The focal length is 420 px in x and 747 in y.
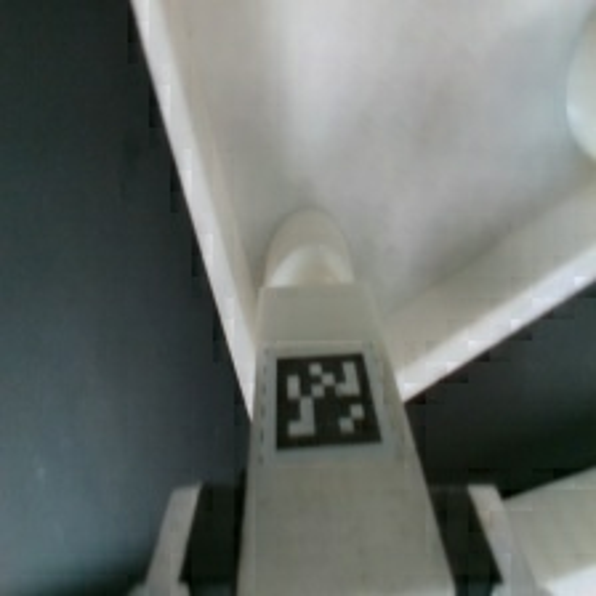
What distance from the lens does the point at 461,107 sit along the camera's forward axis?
0.151 m

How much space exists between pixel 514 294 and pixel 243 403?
106 millimetres

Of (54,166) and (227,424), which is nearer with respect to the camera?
(54,166)

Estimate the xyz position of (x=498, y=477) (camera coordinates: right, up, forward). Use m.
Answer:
(0.087, -0.046, 0.186)

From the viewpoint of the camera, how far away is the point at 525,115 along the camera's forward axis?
152 millimetres

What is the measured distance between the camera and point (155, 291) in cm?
16.1

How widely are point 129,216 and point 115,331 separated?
2.7 cm

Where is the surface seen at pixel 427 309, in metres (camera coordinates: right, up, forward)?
(0.048, -0.004, 0.163)

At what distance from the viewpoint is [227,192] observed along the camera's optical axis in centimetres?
15.3

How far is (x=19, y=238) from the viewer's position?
154 millimetres

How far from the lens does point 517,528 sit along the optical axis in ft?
0.581

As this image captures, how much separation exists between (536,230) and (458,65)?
48 millimetres

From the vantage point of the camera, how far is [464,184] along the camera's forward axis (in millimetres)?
156

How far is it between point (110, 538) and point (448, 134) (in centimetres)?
16.6

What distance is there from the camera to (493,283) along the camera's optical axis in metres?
0.158

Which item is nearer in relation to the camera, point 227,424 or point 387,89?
point 387,89

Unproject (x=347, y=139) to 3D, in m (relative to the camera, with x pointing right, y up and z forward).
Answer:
(0.016, 0.031, 0.151)

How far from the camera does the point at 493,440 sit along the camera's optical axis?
0.182 meters

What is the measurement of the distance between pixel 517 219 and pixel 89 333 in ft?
0.544

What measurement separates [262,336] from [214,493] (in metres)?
0.021
